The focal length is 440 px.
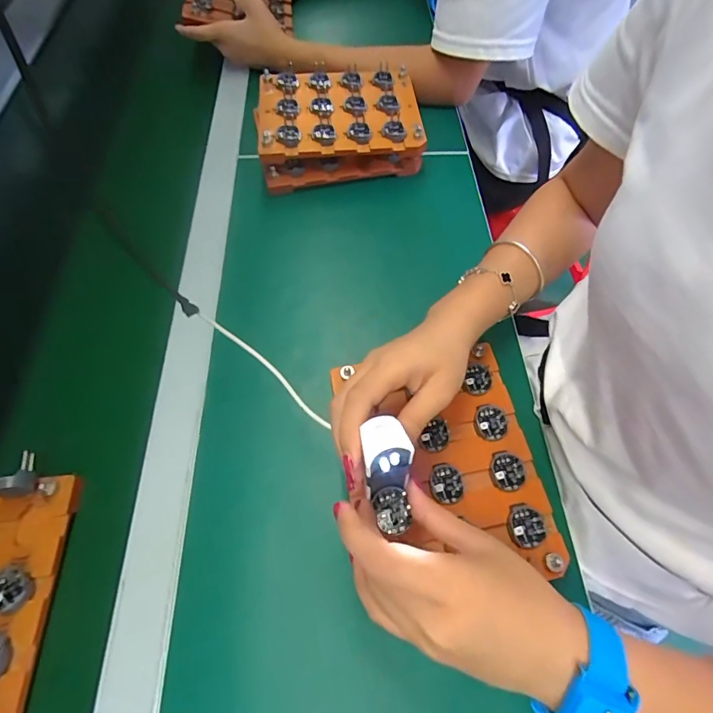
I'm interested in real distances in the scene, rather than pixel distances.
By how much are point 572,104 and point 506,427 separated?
0.250 meters

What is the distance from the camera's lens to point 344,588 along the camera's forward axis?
1.157 feet

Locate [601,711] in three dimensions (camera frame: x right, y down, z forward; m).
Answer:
(0.112, 0.160, 0.214)

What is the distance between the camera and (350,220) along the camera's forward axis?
51.4cm

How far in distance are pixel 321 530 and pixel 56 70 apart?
134.5 centimetres

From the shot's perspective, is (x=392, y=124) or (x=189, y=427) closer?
(x=189, y=427)

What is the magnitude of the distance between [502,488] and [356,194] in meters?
0.367

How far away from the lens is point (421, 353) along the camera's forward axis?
300 mm

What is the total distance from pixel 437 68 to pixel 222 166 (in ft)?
1.385

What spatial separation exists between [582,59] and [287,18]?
440 mm

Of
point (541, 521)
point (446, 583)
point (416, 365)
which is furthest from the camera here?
point (541, 521)

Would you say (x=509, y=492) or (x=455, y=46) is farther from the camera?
(x=455, y=46)

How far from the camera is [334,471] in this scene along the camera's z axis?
37.5cm

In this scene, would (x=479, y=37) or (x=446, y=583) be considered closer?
(x=446, y=583)

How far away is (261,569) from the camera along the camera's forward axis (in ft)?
1.202

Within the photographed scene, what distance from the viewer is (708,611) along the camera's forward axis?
0.336 meters

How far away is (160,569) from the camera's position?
34.7 centimetres

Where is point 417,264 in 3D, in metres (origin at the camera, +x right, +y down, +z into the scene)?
(0.076, -0.116, 0.538)

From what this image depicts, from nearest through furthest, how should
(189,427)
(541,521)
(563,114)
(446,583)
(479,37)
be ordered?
(446,583)
(541,521)
(189,427)
(479,37)
(563,114)

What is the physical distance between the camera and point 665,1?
0.656 feet

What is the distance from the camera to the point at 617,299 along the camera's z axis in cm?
24.2

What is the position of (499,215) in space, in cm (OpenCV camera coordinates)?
(27.3, -27.0, 80.6)

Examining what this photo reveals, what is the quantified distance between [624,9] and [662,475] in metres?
0.652
